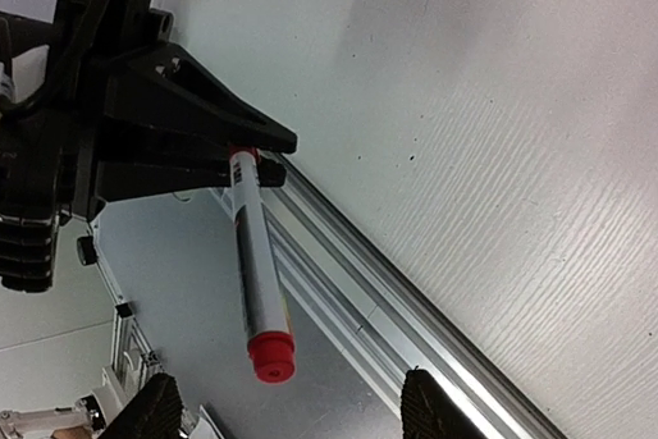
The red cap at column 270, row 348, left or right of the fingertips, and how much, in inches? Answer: 0.3 inches to the left
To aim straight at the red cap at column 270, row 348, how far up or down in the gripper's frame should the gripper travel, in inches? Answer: 0.5 inches up
